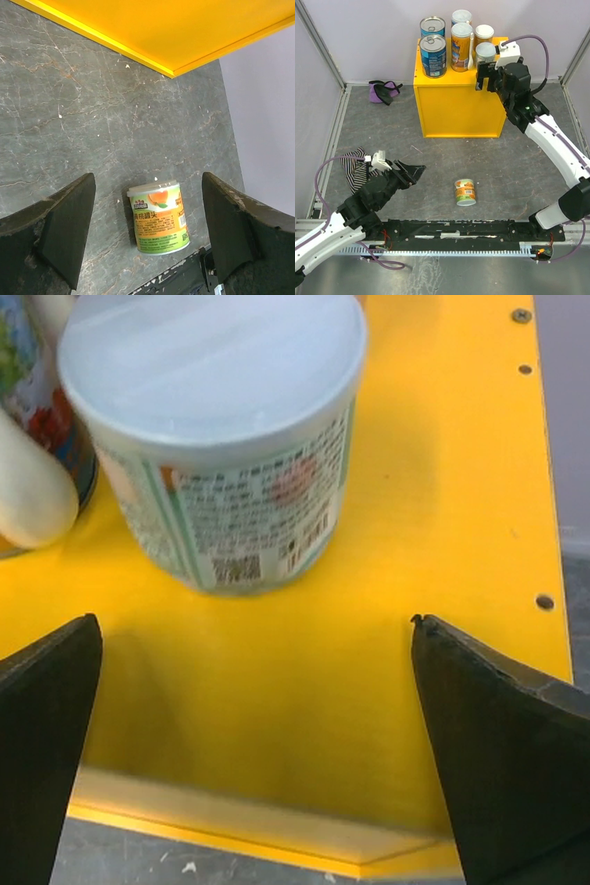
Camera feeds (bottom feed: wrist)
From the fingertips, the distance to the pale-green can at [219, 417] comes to 7 centimetres.
